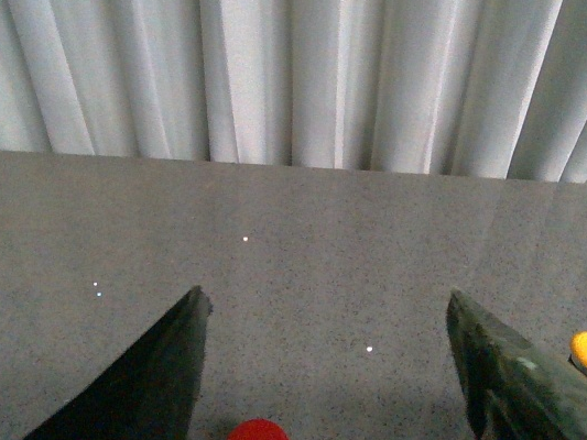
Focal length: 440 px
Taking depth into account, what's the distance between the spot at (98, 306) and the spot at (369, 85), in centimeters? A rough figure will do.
about 47 centimeters
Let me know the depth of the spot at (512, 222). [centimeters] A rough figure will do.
about 59 centimeters
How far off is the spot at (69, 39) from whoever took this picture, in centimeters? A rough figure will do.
about 60 centimeters
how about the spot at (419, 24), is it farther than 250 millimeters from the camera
yes
